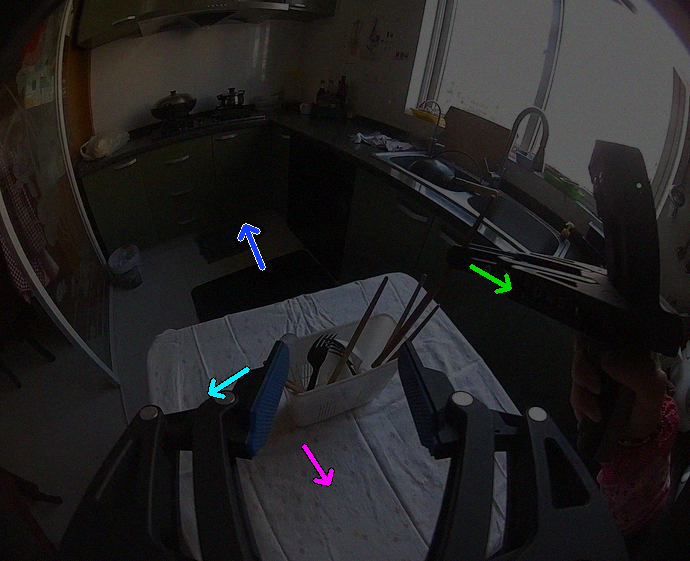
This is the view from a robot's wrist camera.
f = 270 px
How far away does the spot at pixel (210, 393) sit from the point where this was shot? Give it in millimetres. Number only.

354

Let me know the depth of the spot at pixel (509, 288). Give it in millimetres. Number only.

124

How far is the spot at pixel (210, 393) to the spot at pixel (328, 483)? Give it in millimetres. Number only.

223

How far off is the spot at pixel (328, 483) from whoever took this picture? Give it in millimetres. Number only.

287

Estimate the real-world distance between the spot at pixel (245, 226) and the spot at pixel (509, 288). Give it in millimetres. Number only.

1960

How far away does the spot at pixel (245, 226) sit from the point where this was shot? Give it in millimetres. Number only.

1856

